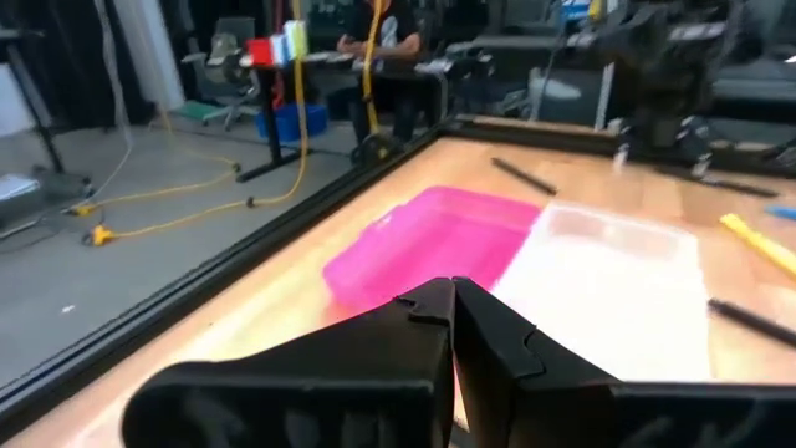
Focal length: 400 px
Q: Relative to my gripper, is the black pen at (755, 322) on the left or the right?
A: Right!
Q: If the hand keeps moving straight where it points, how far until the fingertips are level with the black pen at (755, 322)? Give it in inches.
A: Still 6.6 in.
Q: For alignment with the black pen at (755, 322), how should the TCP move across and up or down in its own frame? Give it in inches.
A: You'd move 10.3 in to the right and 4.7 in down.
